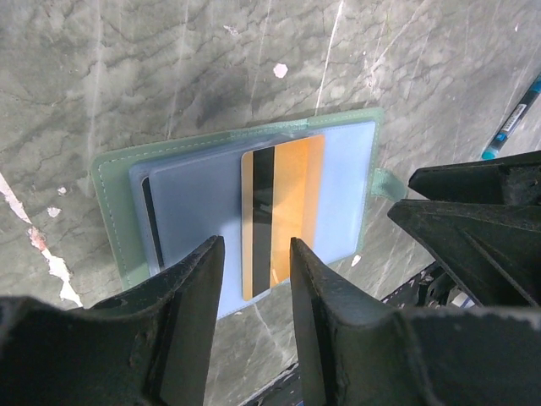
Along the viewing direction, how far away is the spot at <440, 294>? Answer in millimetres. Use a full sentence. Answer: The camera sees the spot at <440, 294> at a depth of 367mm.
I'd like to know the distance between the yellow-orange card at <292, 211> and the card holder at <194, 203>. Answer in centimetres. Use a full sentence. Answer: The actual distance between the yellow-orange card at <292, 211> and the card holder at <194, 203> is close to 5.7cm.
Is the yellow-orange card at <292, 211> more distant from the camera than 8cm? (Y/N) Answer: Y
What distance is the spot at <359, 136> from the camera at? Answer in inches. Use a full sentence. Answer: The distance between the lens and the spot at <359, 136> is 7.7in.
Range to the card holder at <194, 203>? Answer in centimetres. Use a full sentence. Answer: The card holder at <194, 203> has a depth from the camera of 14.4cm.
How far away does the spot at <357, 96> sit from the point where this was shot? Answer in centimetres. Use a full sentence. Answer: Seen from the camera, the spot at <357, 96> lies at a depth of 18.7cm.
